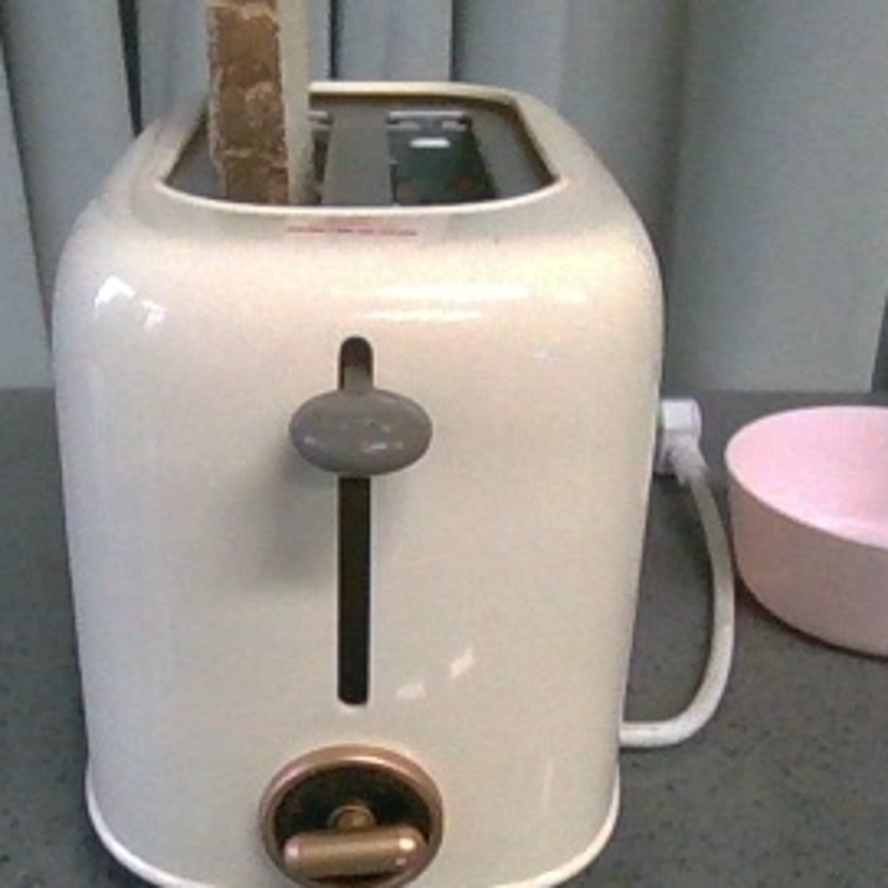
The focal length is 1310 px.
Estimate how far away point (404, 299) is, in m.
0.229
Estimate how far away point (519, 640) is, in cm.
26.0
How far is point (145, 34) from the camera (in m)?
0.535
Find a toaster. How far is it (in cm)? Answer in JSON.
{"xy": [358, 417], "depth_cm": 21.5}
